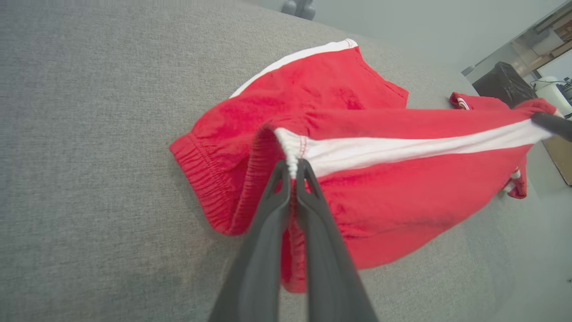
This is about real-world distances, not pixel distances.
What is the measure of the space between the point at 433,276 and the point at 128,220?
0.294m

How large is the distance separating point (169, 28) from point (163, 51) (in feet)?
0.120

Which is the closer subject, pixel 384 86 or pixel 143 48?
pixel 143 48

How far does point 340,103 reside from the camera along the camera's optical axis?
26.5cm

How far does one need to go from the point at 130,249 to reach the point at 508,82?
142.0 cm

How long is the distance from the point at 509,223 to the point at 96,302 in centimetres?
53.2

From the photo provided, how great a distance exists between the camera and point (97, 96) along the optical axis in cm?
16.4

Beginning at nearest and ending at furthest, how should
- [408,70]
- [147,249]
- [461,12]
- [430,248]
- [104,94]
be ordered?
1. [147,249]
2. [104,94]
3. [430,248]
4. [408,70]
5. [461,12]

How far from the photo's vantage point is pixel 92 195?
5.44 inches

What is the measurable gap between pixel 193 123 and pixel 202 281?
12.2cm

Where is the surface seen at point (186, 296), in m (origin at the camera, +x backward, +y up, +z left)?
(-0.139, -0.094, 0.065)

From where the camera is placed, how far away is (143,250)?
0.453 feet

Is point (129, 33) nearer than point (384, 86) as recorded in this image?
Yes

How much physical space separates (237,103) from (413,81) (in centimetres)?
34.5

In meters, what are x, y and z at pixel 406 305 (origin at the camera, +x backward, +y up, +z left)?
(-0.206, -0.149, -0.118)

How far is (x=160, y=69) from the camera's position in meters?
0.195

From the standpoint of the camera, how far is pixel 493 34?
2.862 feet

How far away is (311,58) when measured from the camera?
0.916 feet

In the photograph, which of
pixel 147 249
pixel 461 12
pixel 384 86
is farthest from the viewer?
pixel 461 12

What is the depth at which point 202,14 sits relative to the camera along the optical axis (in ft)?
0.827

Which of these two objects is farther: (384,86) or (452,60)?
(452,60)

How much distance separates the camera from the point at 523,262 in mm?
335

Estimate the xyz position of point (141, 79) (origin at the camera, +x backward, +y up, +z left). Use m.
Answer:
(-0.184, 0.063, 0.124)
